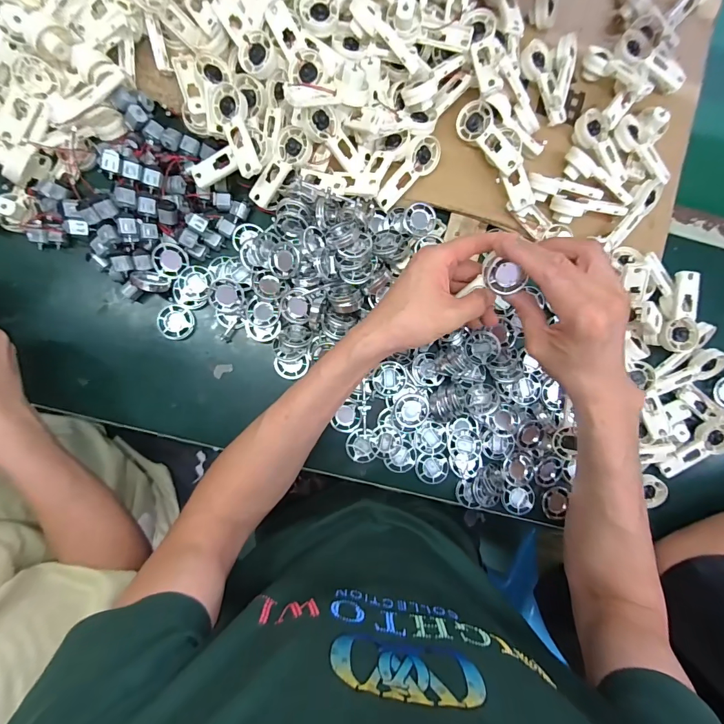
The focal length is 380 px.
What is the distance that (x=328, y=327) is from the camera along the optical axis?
0.451 meters

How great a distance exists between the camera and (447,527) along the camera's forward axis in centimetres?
52.4

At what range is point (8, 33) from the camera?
420 millimetres

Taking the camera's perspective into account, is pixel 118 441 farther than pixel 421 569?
Yes

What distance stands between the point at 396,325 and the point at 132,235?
0.314m

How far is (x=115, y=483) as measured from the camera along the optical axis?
0.528 metres

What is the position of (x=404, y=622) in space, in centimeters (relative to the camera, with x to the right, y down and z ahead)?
(3.4, 20.8, 29.8)

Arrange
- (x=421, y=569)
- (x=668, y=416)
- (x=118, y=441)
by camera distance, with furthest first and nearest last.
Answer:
(x=118, y=441), (x=668, y=416), (x=421, y=569)

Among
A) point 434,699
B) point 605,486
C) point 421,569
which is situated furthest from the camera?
point 421,569

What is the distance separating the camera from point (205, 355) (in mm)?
466

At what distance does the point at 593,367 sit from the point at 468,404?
0.161 metres

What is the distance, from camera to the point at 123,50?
1.496ft

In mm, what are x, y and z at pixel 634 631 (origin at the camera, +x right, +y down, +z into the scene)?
(258, 256, 347)

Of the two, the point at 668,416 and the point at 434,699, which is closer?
the point at 434,699

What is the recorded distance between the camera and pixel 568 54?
45.0 cm

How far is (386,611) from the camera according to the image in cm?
31.2

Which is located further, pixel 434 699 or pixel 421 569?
pixel 421 569

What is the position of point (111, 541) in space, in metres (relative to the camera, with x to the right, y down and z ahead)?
(-0.252, 0.181, 0.388)

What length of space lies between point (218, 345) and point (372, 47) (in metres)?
0.369

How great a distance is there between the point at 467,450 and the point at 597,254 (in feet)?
0.797

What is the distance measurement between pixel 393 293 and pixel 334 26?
304 mm

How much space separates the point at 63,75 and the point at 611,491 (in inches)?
28.60

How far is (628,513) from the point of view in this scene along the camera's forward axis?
0.349 metres
